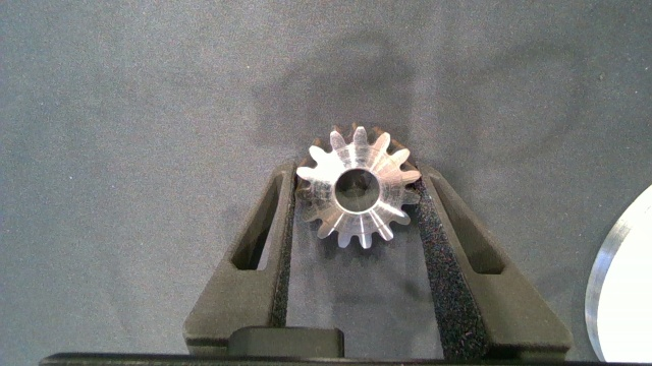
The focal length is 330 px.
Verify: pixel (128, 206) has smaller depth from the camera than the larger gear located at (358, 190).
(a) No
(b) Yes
(a)
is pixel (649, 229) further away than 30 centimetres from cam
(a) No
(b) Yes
(a)
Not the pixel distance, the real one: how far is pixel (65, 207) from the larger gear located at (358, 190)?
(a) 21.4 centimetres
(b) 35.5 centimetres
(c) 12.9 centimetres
(c)
